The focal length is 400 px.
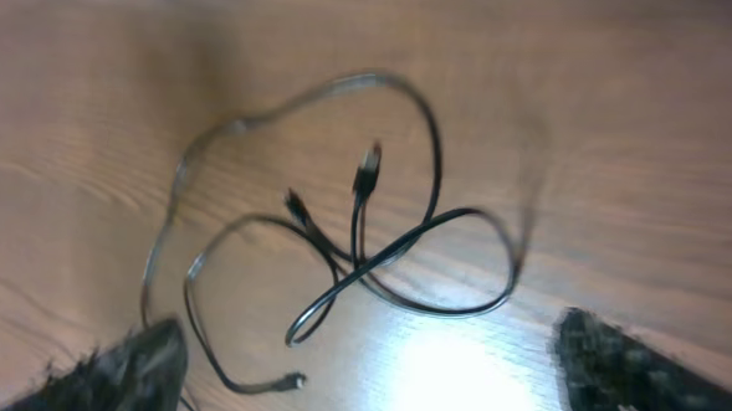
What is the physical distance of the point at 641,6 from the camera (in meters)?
0.224

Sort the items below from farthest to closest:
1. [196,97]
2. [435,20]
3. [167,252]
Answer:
1. [167,252]
2. [196,97]
3. [435,20]

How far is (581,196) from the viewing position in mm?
245

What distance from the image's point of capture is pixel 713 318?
21.8 centimetres

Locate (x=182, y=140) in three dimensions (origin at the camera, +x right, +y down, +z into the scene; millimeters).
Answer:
(-190, -67, 415)

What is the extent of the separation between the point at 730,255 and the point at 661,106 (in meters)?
0.087

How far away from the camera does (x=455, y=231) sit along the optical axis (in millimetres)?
284

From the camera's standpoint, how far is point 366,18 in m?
0.305

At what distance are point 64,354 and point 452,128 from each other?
25.23 inches

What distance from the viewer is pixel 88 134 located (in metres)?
0.499

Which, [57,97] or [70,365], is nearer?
[57,97]

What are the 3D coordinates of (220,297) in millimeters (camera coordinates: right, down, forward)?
(-146, 93, 403)

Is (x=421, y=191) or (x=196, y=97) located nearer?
(x=421, y=191)

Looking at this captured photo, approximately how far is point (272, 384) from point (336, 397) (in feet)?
0.235

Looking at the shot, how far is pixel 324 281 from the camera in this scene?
0.340m

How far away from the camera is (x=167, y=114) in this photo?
42.4cm

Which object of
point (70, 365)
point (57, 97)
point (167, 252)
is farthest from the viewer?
point (70, 365)

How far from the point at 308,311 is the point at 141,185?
257 millimetres

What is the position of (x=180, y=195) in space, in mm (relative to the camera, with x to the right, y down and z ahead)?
(-195, -10, 422)

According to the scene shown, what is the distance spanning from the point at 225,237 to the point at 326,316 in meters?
0.132

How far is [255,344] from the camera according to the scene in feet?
1.263

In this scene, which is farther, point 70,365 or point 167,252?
point 70,365

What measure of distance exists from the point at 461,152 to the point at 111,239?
0.443 metres
